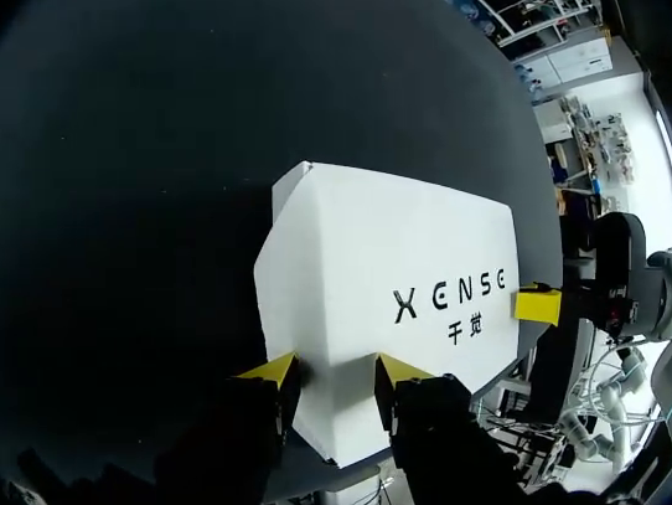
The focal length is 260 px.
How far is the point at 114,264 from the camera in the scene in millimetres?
91

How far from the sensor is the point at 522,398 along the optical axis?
1134 mm

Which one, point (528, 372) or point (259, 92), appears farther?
point (528, 372)

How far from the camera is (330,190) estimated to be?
0.337 ft

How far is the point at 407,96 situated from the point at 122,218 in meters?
0.23

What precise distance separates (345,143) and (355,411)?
15.1cm

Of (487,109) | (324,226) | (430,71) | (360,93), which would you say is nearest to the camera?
(324,226)

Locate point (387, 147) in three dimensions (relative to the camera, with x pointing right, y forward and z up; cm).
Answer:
(3.7, 17.5, 7.6)

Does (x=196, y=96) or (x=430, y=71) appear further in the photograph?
(x=430, y=71)

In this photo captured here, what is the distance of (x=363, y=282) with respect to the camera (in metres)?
0.11

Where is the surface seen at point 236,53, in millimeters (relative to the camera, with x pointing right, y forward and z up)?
(-64, 124, 128)

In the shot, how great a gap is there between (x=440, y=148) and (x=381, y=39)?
0.13 meters

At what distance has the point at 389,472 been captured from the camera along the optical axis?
3.771ft

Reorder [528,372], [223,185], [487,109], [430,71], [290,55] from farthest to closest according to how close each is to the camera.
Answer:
[528,372] → [487,109] → [430,71] → [290,55] → [223,185]

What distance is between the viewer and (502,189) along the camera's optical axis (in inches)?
10.55

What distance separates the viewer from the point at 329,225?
0.327 feet

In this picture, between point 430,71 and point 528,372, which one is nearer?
point 430,71

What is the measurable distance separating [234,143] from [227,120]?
15mm

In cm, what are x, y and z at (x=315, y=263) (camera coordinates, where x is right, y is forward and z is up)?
(-0.8, 9.9, -0.4)

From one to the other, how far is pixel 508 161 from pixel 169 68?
0.39 meters

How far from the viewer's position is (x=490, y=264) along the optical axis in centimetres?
16.2

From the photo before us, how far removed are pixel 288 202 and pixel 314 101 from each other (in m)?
0.09

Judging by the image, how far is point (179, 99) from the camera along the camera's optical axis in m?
0.11
